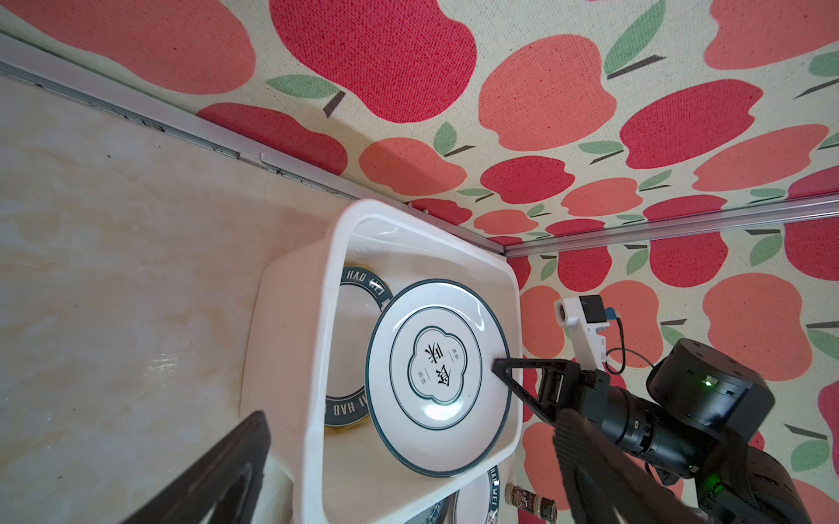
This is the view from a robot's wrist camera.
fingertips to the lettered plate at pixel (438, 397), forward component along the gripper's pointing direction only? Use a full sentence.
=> The forward distance from the fingertips along the tool axis to the lettered plate at pixel (438, 397) is 14 cm.
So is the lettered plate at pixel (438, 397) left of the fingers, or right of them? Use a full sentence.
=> To grasp the lettered plate at pixel (438, 397), the jaws have to slide right.
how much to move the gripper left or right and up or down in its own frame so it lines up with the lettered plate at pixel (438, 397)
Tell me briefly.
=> Go 2 cm to the right and 16 cm down.
